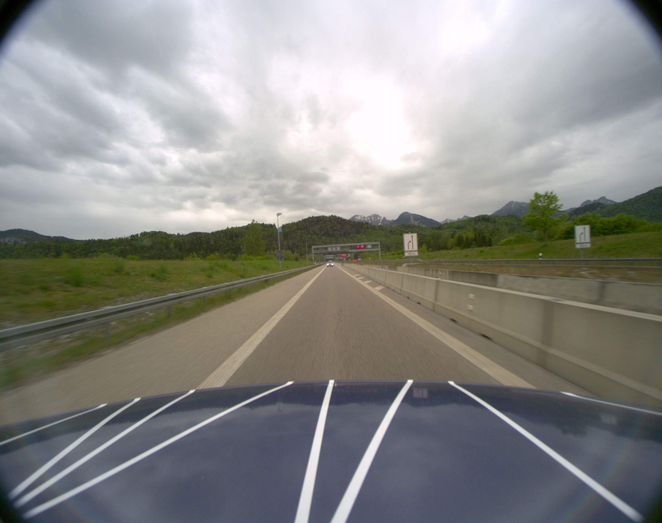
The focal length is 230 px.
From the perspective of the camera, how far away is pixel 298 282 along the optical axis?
18.8 meters

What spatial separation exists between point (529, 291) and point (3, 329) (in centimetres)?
1519

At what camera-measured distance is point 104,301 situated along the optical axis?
30.0 ft

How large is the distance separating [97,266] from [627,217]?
48.8 metres

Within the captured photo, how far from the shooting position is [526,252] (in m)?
30.8

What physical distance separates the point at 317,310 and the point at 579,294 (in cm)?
729

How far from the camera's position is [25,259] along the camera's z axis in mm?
10402

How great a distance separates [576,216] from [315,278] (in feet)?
116

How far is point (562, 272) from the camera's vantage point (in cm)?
762

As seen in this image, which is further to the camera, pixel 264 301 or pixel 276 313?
pixel 264 301

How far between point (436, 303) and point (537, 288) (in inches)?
143

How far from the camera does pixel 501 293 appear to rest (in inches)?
346

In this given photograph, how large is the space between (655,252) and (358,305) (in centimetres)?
2568

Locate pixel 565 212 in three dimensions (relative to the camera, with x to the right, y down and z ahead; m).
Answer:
(27.87, -6.16, 27.77)

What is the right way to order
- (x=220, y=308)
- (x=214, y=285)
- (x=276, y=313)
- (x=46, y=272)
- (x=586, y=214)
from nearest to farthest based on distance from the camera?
(x=276, y=313), (x=220, y=308), (x=46, y=272), (x=214, y=285), (x=586, y=214)

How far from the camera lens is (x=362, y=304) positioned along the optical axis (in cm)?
879

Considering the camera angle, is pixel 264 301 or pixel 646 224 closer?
pixel 264 301

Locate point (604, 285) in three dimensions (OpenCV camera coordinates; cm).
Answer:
(696, 54, 596)

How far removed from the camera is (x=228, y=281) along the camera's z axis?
19611mm

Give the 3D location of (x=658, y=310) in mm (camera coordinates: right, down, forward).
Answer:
(6503, 929, 4641)

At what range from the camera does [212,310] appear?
8630 millimetres

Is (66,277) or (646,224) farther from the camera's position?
(646,224)

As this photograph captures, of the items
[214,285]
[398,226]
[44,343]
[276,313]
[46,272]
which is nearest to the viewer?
[44,343]
